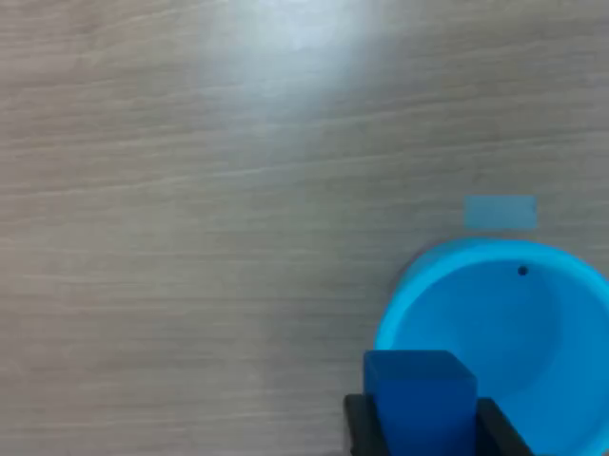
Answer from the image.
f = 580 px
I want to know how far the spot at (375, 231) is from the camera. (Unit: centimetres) Maybe 29.9 centimetres.
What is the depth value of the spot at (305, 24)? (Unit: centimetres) I'd say 28.9 centimetres.
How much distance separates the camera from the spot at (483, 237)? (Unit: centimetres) Its depth is about 29.3 centimetres.
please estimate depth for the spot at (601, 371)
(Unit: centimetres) 24.0 centimetres from the camera.
